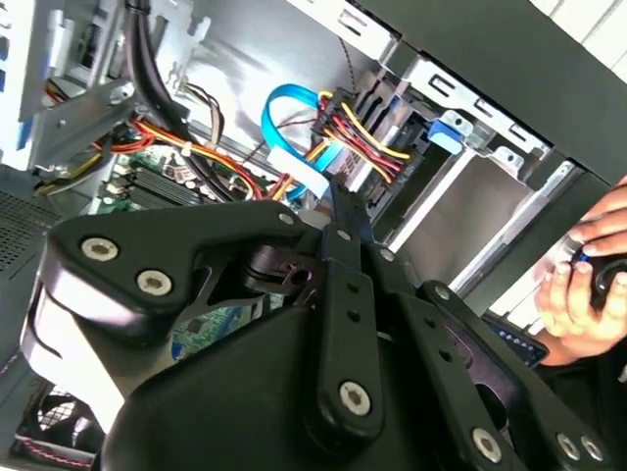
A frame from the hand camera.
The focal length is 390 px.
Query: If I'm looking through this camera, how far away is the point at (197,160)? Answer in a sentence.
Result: The depth is 26.7 centimeters.
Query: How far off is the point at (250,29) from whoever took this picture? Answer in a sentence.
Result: The camera is 29.9 centimeters from the point at (250,29).
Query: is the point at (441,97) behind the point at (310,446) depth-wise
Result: yes
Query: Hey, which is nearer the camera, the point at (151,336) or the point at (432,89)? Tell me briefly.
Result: The point at (151,336), I think.
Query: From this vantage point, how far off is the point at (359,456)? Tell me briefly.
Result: Close to 6.3 centimeters.
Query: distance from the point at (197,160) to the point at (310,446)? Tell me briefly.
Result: Somewhere around 23.6 centimeters.
